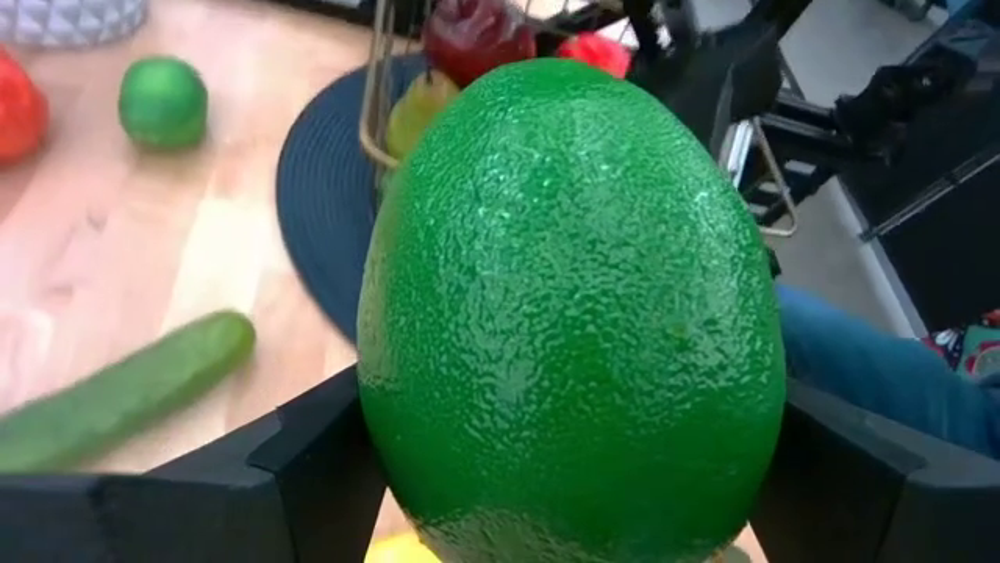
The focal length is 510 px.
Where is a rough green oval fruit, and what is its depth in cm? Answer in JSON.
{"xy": [571, 368], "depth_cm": 6.3}
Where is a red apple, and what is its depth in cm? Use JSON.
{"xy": [477, 30], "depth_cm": 33.9}
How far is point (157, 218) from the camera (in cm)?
32.4
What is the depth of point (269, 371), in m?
0.299
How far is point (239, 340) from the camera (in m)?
0.275
